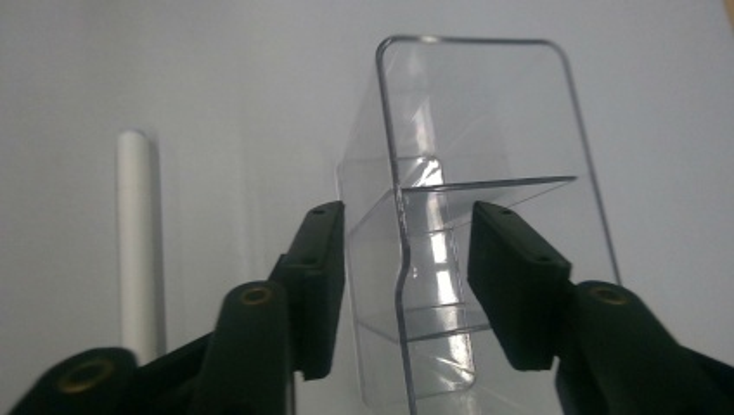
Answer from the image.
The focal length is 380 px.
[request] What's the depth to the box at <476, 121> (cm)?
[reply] 23.1
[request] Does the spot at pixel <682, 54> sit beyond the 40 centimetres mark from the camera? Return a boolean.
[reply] false
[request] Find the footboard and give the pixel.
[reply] no footboard visible
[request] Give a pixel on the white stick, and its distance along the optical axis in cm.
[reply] <137, 251>, 16.4 centimetres
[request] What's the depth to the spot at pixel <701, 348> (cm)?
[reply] 23.0
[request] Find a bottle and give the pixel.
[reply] can't see any bottle
